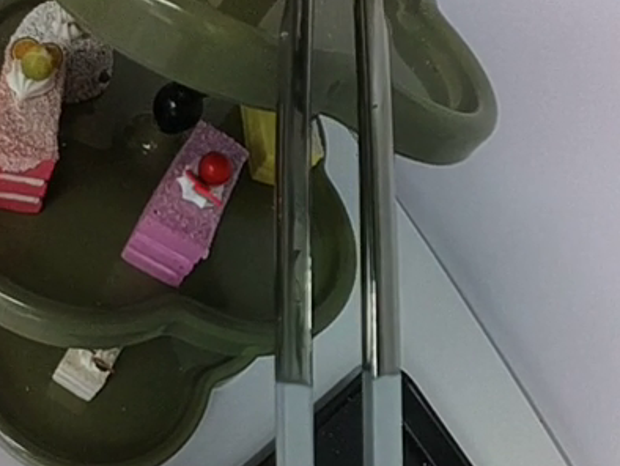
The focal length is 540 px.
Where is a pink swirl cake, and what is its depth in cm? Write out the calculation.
Pixel: (175, 232)
Edge pixels: (158, 188), (219, 221)
Apparent size = sqrt((219 - 158)**2 + (221 - 188)**2) = 69 px
Real size ~ 2.7 cm
Distance = focal length * real size / apparent size = 540 * 2.7 / 69 = 21.1 cm
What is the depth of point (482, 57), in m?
0.505
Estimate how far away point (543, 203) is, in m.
0.527
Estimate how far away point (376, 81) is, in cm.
9.7
